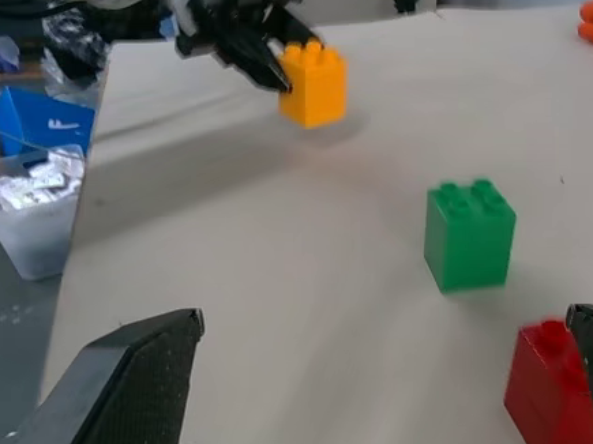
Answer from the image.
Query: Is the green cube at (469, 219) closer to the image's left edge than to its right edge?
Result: no
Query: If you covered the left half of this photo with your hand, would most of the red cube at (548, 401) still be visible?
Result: yes
